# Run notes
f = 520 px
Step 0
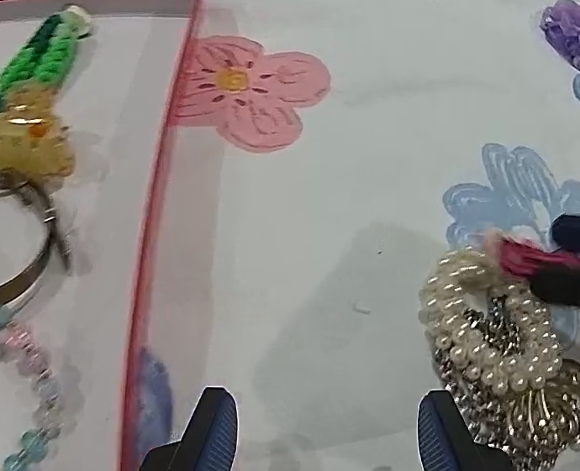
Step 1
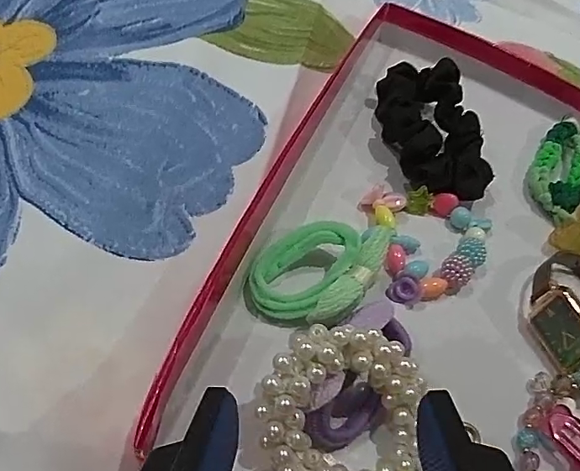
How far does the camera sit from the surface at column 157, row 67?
22.5 centimetres
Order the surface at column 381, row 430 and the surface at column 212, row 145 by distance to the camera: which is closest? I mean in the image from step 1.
the surface at column 381, row 430
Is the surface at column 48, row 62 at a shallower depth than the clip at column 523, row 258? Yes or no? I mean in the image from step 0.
no
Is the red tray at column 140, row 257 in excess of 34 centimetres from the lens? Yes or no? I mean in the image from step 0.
no
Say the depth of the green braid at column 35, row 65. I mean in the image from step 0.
22.2 centimetres
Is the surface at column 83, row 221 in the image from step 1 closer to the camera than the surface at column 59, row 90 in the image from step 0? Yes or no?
yes
